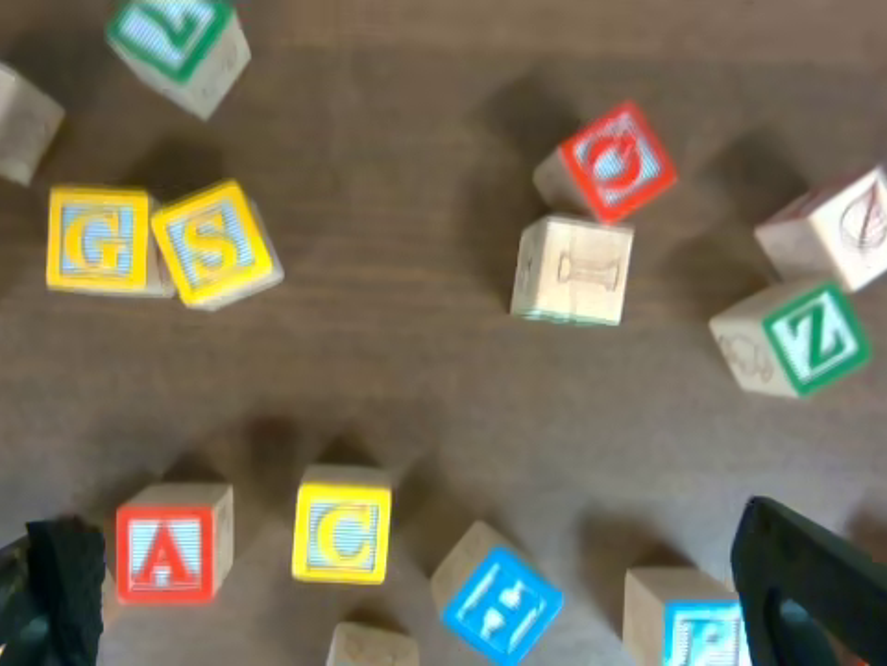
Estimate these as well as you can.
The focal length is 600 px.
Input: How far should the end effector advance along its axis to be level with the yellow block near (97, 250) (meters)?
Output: Approx. 0.108 meters.
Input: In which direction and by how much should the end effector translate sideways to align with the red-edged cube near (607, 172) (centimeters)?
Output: 6.8 centimeters to the right, roughly.
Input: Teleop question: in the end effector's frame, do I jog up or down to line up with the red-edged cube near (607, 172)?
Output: Go up.
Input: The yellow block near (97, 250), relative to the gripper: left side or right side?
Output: Left, as far as I can tell.
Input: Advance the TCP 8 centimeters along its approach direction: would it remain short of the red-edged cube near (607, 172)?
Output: yes
